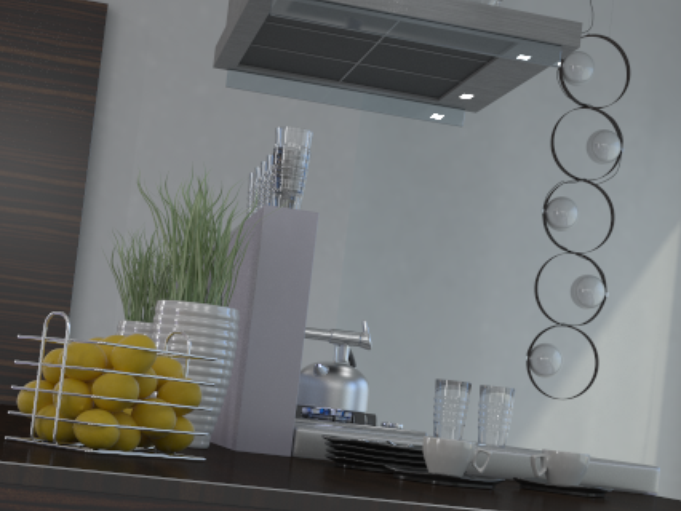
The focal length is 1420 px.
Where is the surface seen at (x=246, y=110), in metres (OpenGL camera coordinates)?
(-0.39, 0.60, -6.06)

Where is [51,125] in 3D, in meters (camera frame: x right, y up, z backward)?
(-1.16, 0.52, -5.83)

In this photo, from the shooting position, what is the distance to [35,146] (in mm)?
5811

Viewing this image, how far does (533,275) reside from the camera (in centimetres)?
716

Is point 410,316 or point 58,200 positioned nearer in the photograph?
point 58,200

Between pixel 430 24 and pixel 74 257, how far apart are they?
7.87ft

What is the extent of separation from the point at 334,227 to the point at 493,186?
1.35 meters

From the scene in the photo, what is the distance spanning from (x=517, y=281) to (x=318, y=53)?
2.97m

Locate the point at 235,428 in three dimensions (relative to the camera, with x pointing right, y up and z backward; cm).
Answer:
(-19, -32, -257)

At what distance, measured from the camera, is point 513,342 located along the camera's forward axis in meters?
7.11

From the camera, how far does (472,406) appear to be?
7.04 meters

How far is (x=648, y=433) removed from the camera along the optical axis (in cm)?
721

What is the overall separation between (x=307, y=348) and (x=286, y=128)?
3.42 meters

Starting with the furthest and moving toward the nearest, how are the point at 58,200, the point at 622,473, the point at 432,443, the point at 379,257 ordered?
the point at 379,257 → the point at 58,200 → the point at 622,473 → the point at 432,443

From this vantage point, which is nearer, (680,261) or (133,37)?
(133,37)

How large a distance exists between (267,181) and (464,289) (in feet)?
14.5

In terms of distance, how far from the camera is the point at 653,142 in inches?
290

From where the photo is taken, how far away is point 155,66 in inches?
236

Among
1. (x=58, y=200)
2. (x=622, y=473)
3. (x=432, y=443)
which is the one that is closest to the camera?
(x=432, y=443)

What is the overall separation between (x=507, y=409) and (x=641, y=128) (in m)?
4.85

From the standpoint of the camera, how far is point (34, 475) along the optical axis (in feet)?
4.59

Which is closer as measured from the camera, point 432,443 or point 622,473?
point 432,443

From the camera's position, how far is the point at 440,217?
7089mm
